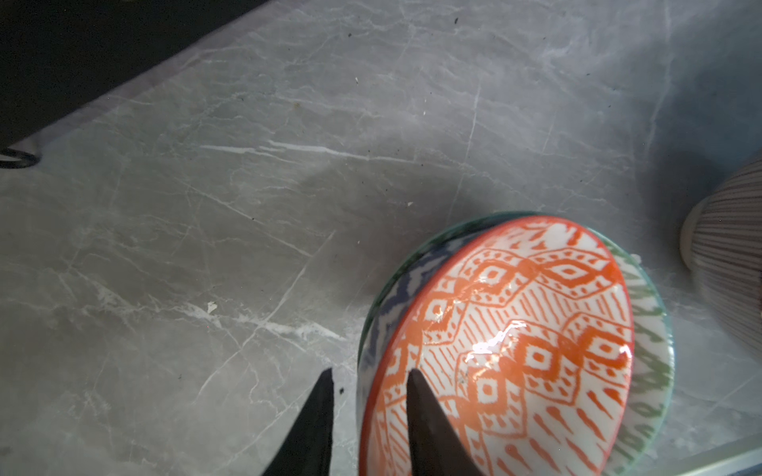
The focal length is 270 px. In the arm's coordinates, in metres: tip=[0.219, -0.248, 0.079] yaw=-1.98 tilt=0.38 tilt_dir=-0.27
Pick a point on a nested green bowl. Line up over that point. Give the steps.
Nested green bowl: pixel (647, 329)
Going straight down, the gripper lands at: (369, 387)
Error right in the image ~ 0.116 m
Error up in the image ~ 0.011 m
Image right, in the arm's axes = (cos(yaw), sin(yaw)) = (cos(-1.98), sin(-1.98)) = (-0.398, -0.917)
Image up, in the arm's axes = (-sin(yaw), cos(yaw)) = (0.917, -0.398)
Move = error right * image right + error up * image up = 0.116 * (-0.398, -0.917) + 0.011 * (0.917, -0.398) = (-0.036, -0.111) m
Goal = tip + move = (0.219, -0.248) + (-0.036, -0.111) = (0.183, -0.359) m
Length of the move = sqrt((-0.036)**2 + (-0.111)**2) = 0.117 m
Already lined up (within 0.02 m)? 0.117 >= 0.02, so no
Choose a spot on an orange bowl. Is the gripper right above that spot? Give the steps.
Orange bowl: pixel (515, 350)
Going straight down, the gripper lands at: (369, 387)
Error right in the image ~ 0.069 m
Error up in the image ~ -0.006 m (as if seen from straight overhead; perspective puts the point's pixel above the landing spot)
Image right, in the arm's axes = (cos(yaw), sin(yaw)) = (cos(-1.98), sin(-1.98)) = (-0.398, -0.917)
Image up, in the arm's axes = (-sin(yaw), cos(yaw)) = (0.917, -0.398)
Move = error right * image right + error up * image up = 0.069 * (-0.398, -0.917) + (-0.006) * (0.917, -0.398) = (-0.033, -0.061) m
Goal = tip + move = (0.219, -0.248) + (-0.033, -0.061) = (0.186, -0.309) m
Length of the move = sqrt((-0.033)**2 + (-0.061)**2) = 0.069 m
Lined up (within 0.02 m)? 0.069 >= 0.02, so no
